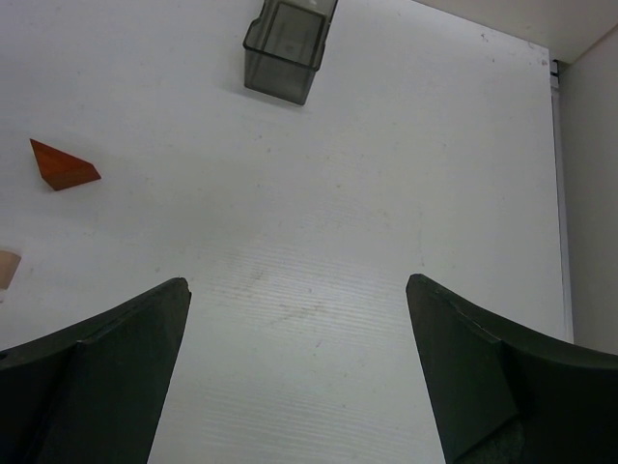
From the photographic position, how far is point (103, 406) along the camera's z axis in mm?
88

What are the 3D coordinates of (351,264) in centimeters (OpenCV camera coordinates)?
(4.2, 3.0, 39.4)

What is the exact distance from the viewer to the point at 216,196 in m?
0.39

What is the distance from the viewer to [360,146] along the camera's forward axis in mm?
442

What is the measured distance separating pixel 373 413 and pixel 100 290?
27.1 centimetres

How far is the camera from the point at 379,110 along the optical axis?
0.46 metres

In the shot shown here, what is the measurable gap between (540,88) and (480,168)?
185 millimetres

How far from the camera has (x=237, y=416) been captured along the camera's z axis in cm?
32.8

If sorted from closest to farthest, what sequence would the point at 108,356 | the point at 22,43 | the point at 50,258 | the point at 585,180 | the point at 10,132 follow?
1. the point at 108,356
2. the point at 50,258
3. the point at 10,132
4. the point at 22,43
5. the point at 585,180

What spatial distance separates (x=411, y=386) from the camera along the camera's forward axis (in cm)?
36.9

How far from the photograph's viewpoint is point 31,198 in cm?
34.7

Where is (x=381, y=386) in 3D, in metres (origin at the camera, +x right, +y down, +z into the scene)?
(0.068, 0.144, 0.362)

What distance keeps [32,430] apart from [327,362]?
311 millimetres

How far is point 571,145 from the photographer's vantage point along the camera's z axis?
1.717 feet

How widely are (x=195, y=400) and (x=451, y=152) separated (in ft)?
1.29

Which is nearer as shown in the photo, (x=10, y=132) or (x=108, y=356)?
(x=108, y=356)

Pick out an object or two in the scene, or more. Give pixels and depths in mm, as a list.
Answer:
- pale block (7,268): 315 mm

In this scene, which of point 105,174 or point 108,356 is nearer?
point 108,356
